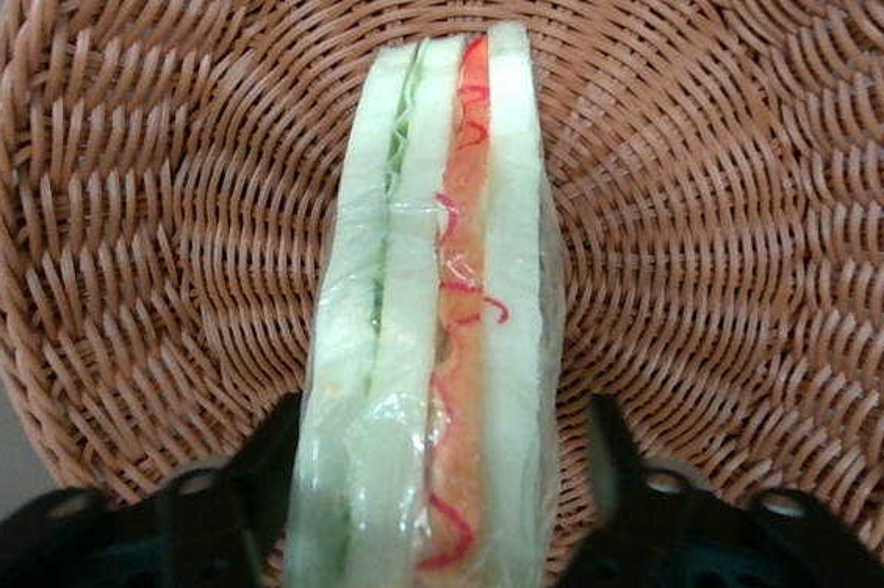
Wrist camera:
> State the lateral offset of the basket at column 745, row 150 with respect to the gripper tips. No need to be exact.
From here, 0.09 metres right.
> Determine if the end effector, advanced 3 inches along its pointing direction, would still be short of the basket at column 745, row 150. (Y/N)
N
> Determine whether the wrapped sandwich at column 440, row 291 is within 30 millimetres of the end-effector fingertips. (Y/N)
N
